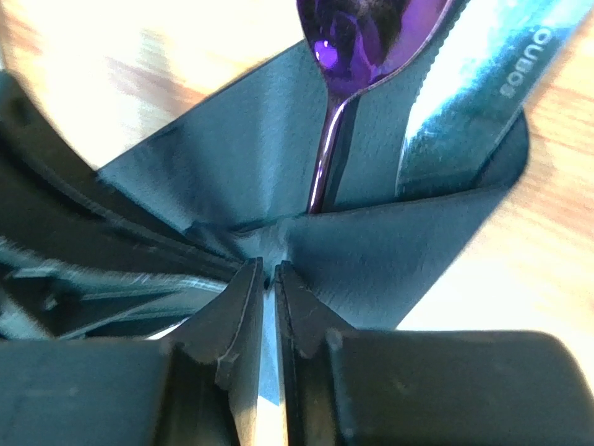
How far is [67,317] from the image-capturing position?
13.4cm

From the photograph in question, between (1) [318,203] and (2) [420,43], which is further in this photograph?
(1) [318,203]

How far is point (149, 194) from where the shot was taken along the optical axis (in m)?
0.17

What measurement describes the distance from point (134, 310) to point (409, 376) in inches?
5.14

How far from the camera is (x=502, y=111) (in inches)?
3.75

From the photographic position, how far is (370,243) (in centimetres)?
13.2

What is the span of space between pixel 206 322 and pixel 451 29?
0.09 meters

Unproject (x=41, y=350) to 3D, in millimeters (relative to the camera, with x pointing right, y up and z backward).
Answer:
(-22, -11, -32)

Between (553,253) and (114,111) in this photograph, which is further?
(114,111)

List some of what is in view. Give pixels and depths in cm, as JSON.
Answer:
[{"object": "purple-tinted spoon", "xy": [361, 37], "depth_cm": 9.9}, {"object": "serrated knife", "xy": [482, 83], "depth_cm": 9.4}, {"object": "napkin", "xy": [250, 176], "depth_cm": 14.8}]

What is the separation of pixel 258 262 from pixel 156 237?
3.7cm

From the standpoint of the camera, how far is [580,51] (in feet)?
0.28

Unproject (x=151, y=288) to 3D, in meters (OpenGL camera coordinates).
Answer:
(-0.052, -0.024, -0.140)

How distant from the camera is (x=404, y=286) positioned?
0.13 metres

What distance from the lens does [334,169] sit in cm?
12.9

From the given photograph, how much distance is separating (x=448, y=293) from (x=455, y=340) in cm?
10.4

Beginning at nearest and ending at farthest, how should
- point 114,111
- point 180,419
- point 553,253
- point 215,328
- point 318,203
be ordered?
point 180,419, point 215,328, point 553,253, point 318,203, point 114,111

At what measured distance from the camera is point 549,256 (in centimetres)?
10.9
